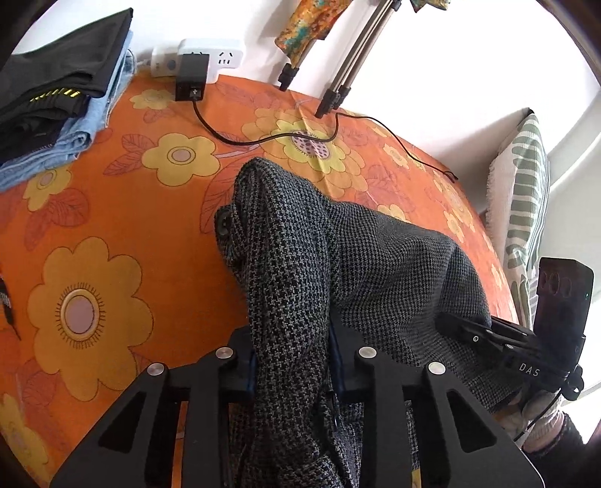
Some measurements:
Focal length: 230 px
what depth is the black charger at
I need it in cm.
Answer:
19.9 cm
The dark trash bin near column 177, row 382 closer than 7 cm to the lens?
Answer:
Not found
